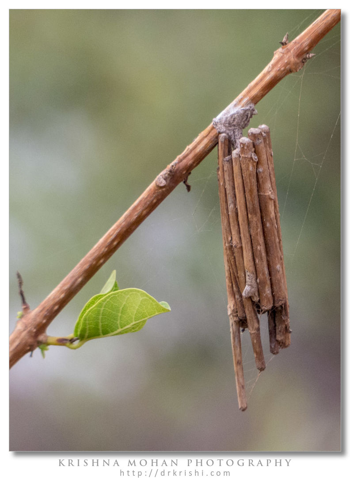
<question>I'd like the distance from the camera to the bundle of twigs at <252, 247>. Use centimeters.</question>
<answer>Approximately 9.2 centimeters.</answer>
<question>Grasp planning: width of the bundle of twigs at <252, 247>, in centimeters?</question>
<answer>I'd estimate 0.9 centimeters.</answer>
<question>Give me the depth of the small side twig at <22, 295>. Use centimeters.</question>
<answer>The camera is 8.9 centimeters from the small side twig at <22, 295>.</answer>
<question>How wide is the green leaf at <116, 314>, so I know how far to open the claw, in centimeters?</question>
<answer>Roughly 0.8 centimeters.</answer>
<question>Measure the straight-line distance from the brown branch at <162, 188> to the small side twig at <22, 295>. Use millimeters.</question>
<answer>It comes to 27 millimeters.</answer>
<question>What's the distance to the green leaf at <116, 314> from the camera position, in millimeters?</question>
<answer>About 93 millimeters from the camera.</answer>
